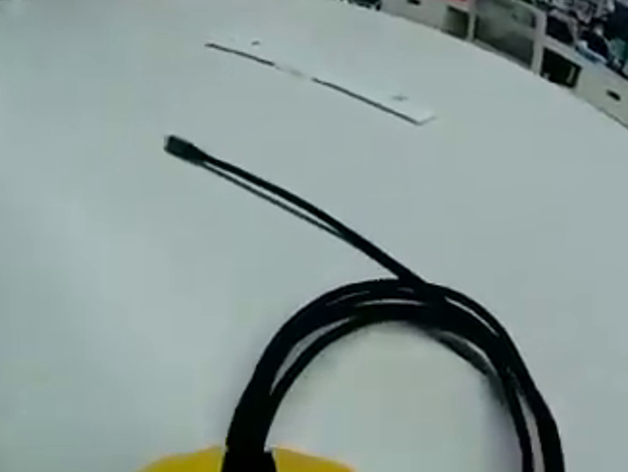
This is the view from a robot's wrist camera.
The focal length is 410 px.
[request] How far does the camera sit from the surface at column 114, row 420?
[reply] 12.2 cm
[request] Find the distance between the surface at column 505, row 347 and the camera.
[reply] 16.6 cm
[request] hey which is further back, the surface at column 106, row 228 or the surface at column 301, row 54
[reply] the surface at column 301, row 54
